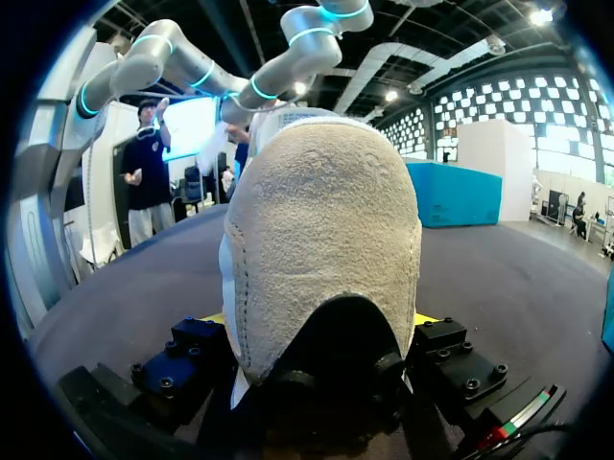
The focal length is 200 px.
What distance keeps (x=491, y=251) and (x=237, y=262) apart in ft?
1.209

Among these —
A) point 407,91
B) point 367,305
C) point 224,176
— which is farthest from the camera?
point 407,91

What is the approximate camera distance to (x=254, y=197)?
0.061 meters

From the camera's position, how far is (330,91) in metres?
5.671

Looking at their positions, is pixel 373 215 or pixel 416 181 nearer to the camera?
pixel 373 215

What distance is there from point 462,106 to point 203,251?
21.939ft

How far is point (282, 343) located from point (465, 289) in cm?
20.0

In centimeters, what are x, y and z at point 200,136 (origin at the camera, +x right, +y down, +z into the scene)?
(-119.3, -99.0, 158.5)

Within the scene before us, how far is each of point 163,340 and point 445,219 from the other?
501 mm

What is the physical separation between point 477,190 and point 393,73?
20.898ft

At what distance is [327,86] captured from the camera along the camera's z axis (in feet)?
17.551

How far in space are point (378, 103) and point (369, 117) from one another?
2.227 ft

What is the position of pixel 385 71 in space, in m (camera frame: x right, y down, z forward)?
(1.907, -4.837, 4.257)

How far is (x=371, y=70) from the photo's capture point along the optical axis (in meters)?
3.930

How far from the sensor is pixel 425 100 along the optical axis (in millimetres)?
4899

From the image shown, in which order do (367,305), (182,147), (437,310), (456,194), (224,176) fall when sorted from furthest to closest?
1. (224,176)
2. (182,147)
3. (456,194)
4. (437,310)
5. (367,305)

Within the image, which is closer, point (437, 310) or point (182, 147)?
point (437, 310)

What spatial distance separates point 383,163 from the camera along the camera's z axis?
0.062m

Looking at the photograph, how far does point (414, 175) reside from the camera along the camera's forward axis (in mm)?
411

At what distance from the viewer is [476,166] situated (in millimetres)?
3958

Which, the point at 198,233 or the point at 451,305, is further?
the point at 198,233

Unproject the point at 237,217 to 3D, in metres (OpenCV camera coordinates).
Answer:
(-0.028, -0.006, 0.064)

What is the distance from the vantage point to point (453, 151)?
4.606 metres
